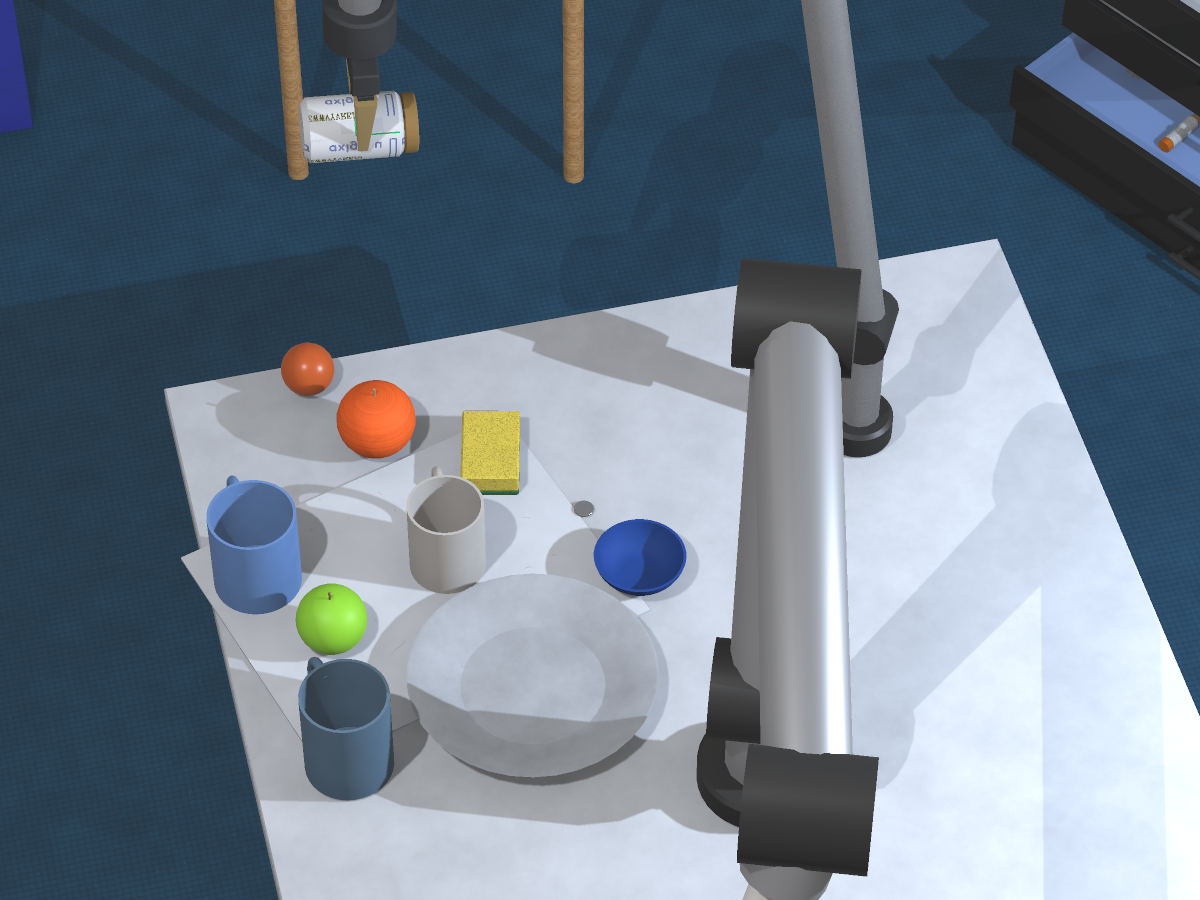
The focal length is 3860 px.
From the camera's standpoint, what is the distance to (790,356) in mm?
3372

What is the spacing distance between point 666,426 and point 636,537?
0.549ft

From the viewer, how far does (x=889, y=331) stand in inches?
154.77

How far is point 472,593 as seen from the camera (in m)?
3.909

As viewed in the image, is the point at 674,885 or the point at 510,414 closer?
the point at 674,885

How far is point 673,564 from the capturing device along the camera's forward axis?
12.951ft

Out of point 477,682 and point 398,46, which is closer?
point 477,682

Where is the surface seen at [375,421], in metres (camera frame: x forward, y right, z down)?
(3.995, -0.232, -0.030)

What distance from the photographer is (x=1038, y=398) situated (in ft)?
13.487

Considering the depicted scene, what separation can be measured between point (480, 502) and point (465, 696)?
0.199 metres

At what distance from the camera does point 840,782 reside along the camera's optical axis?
312.1 cm

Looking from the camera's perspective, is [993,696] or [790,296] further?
[993,696]

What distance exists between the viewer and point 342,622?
3841 mm

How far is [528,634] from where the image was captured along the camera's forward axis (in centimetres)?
389.9

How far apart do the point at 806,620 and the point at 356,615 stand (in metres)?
0.755

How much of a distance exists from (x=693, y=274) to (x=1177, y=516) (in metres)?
0.742

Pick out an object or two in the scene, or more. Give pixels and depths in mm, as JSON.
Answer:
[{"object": "bowl", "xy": [640, 557], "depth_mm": 3963}, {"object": "plate", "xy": [532, 675], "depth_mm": 3866}]

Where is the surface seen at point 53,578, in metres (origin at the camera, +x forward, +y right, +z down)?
(4.875, -0.690, 0.162)
